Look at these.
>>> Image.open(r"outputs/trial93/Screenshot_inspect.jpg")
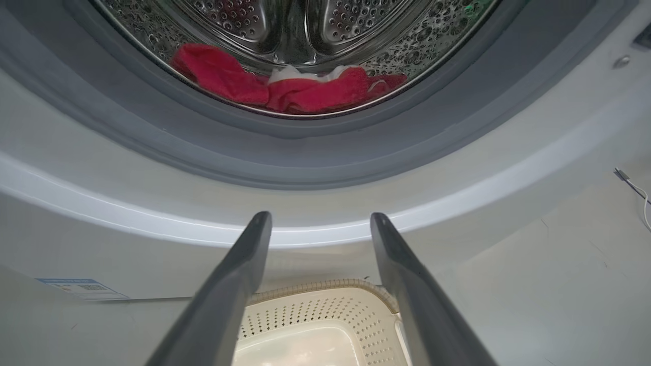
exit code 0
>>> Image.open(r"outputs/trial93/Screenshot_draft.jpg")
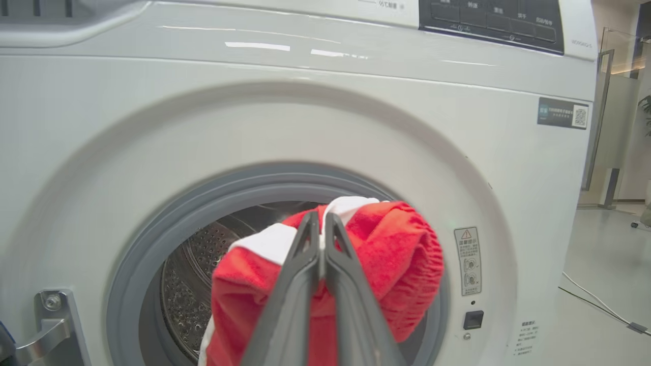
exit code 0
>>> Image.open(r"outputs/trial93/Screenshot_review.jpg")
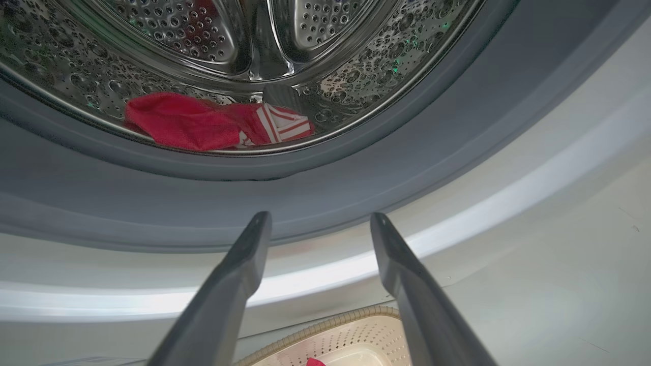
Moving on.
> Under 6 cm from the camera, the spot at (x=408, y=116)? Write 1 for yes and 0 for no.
0
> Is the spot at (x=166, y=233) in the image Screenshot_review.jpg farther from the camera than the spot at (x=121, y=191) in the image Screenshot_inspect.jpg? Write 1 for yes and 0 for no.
0
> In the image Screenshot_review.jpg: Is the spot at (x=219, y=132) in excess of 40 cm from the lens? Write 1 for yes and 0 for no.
0
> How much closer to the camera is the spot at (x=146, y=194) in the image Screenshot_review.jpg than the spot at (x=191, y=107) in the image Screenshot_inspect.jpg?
5.4 cm
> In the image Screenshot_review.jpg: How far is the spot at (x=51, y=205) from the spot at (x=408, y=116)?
18.7 cm
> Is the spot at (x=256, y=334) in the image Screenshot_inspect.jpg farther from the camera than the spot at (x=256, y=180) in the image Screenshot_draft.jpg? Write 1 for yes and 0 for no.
1
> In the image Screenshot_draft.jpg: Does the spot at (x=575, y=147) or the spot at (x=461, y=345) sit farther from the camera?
the spot at (x=461, y=345)
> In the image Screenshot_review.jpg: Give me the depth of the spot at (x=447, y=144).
13.3 cm
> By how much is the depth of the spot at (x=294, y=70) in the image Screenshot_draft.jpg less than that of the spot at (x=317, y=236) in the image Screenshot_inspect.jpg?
8.3 cm
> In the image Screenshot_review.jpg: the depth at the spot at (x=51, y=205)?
10.5 cm
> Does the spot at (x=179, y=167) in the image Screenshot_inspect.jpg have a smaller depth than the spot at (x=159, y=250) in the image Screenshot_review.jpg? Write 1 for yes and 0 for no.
0
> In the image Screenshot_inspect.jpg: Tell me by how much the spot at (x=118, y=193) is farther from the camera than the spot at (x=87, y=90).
4.1 cm
